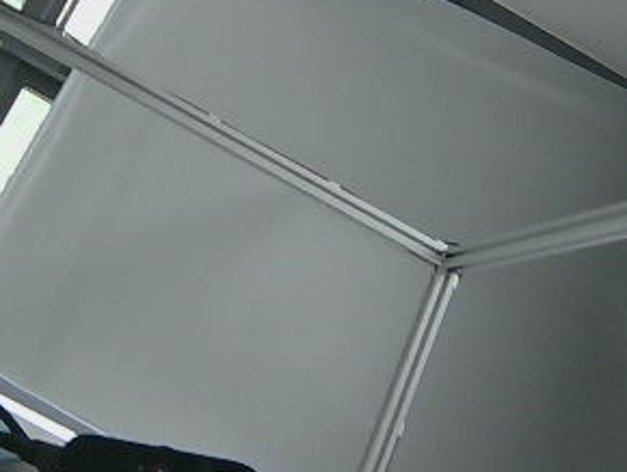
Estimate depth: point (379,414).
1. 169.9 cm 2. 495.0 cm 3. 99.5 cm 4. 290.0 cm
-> 1
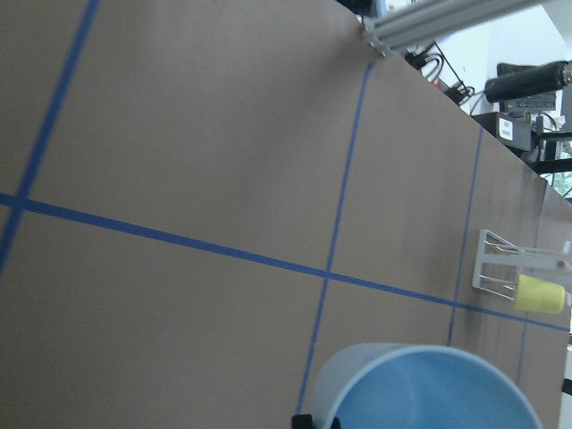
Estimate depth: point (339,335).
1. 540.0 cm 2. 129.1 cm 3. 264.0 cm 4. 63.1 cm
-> 4
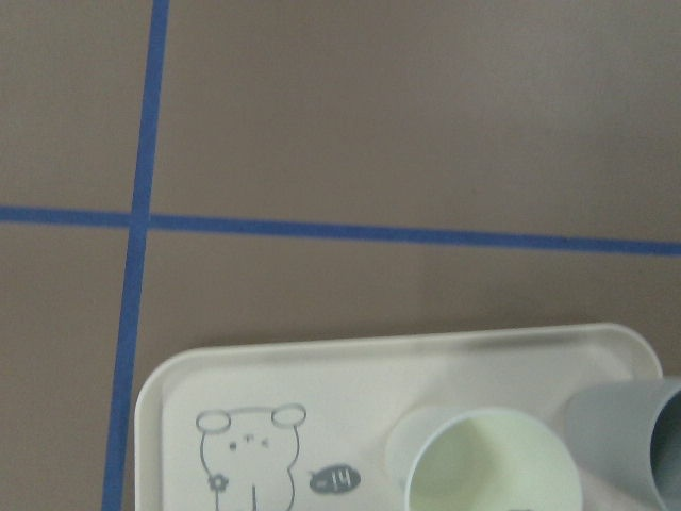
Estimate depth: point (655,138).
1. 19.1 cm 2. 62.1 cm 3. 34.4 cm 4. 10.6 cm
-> 3
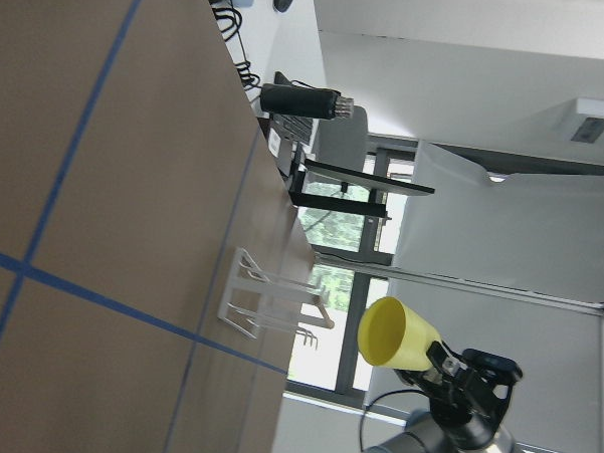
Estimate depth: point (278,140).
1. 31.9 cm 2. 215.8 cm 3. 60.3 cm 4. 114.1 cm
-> 4
